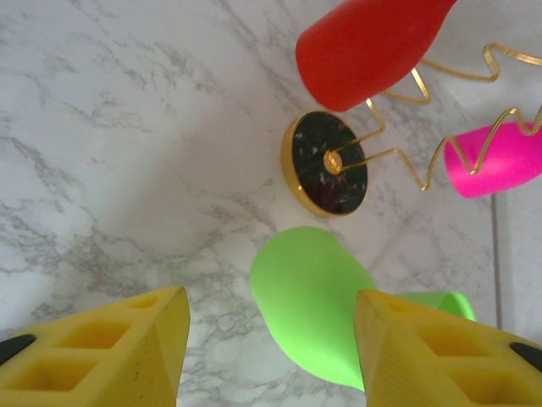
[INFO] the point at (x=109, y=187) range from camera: 31.1 centimeters
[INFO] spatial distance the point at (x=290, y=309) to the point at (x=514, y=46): 74.1 centimeters
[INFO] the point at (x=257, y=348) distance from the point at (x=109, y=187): 23.1 centimeters
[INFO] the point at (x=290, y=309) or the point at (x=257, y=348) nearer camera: the point at (x=290, y=309)
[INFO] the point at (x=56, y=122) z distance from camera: 29.4 centimeters
